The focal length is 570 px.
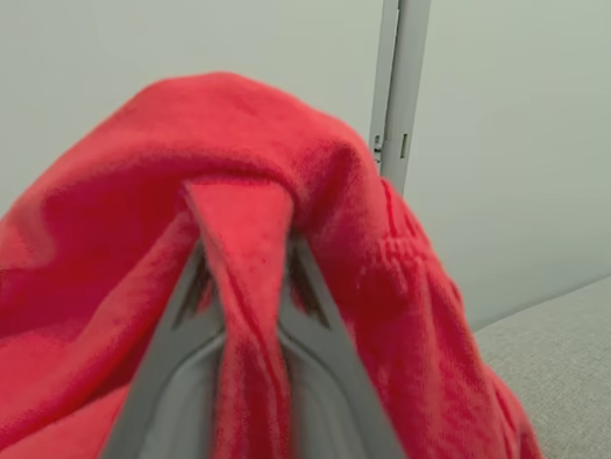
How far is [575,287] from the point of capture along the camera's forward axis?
4.142 feet

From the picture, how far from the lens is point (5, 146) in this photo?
470mm

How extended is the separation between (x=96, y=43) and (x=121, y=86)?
47 mm

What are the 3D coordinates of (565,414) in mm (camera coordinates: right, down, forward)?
(211, 150, 492)

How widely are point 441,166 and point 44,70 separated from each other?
1.943 feet

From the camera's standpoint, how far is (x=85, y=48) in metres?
0.487

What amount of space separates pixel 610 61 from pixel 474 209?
1.296ft

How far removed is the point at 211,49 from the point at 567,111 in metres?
0.714

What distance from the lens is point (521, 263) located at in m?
1.102

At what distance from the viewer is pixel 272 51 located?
62.6 centimetres

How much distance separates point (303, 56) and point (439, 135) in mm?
284

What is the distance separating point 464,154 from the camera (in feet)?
2.954

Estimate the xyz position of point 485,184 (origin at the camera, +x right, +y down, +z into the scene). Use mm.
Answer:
(291, -74, 957)

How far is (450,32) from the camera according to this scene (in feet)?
2.615

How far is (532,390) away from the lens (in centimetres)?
51.8

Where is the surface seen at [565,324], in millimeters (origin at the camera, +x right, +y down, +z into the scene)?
(267, 97, 621)

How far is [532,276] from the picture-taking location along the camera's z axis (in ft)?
3.740

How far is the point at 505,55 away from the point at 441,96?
0.142 meters
